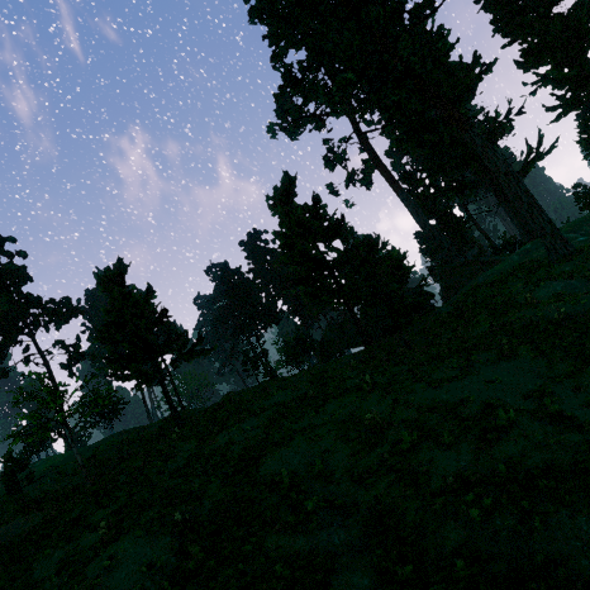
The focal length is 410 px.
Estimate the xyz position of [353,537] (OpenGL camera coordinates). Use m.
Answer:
(1.40, -5.78, -9.33)

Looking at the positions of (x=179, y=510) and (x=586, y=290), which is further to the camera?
(x=586, y=290)

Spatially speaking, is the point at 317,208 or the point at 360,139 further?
the point at 360,139

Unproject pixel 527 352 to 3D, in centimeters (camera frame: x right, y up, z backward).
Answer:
(1005, -253, -1754)

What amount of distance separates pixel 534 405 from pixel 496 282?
2173cm

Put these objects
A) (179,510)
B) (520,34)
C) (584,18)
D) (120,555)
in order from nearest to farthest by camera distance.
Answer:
(120,555) → (179,510) → (584,18) → (520,34)

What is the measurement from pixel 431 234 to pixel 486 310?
24.5 meters

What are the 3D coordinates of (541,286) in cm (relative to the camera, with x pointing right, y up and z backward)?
(1541, 46, -2562)

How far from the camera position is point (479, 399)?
45.3 ft

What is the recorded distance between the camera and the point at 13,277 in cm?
5466

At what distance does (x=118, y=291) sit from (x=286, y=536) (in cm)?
2360

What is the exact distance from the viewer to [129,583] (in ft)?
33.0

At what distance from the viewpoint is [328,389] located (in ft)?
65.9

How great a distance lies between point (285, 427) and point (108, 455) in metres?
20.6

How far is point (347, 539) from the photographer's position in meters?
9.25

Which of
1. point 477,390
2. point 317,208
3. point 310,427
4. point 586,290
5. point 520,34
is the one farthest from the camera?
point 520,34

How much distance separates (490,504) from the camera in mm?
8286

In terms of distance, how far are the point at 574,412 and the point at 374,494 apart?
20.5ft

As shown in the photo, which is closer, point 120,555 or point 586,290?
point 120,555

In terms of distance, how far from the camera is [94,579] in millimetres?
10762

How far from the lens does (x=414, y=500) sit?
966cm

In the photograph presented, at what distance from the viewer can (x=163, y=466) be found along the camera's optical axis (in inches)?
693

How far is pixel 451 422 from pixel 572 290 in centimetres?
1620
